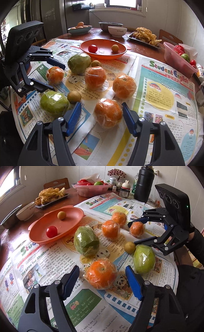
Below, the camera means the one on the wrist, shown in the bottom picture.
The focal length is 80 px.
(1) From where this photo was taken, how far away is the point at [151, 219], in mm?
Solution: 167
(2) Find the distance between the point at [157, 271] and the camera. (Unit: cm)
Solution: 12.6
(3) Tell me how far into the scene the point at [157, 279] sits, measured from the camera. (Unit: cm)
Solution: 11.6
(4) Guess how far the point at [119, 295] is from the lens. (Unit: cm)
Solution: 10.2
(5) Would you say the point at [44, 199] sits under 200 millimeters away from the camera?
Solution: no
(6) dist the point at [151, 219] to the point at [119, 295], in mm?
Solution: 189
